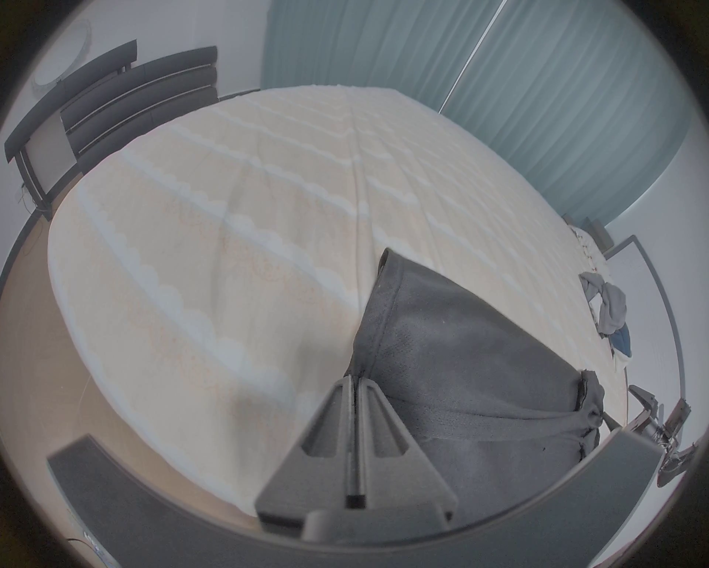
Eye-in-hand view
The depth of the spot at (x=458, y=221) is 9.1 inches.
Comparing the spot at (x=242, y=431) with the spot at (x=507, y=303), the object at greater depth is the spot at (x=507, y=303).
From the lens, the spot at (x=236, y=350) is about 3.8 inches away.
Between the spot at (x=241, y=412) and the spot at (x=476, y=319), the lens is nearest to the spot at (x=241, y=412).
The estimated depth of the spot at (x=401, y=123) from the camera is 15.4 inches.
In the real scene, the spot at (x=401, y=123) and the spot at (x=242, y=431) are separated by 24.0 inches, point to point.
